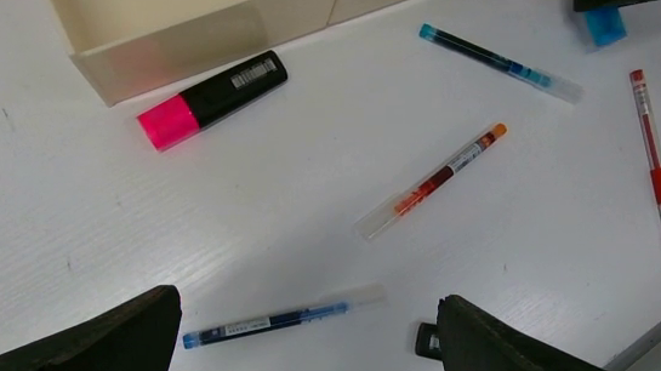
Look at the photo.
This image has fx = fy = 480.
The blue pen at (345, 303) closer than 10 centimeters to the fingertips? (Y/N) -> N
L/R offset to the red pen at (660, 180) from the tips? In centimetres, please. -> Roughly 27.9 centimeters right.
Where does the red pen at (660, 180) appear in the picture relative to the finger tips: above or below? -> In the picture, the red pen at (660, 180) is above the finger tips.
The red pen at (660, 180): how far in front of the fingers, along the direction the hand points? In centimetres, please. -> Roughly 20.9 centimeters.
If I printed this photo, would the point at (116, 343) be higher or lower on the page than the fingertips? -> The point at (116, 343) is lower in the photo.
